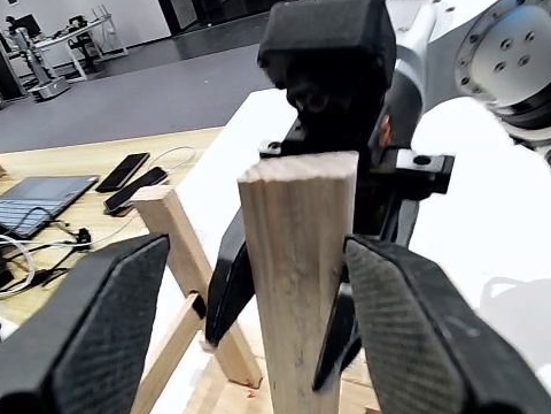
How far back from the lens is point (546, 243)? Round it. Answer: Roughly 0.42 m.
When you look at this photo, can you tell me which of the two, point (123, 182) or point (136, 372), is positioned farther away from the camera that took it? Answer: Point (123, 182).
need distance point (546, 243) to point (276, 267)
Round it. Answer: Roughly 0.43 m.
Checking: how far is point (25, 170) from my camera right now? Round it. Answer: Roughly 1.14 m.
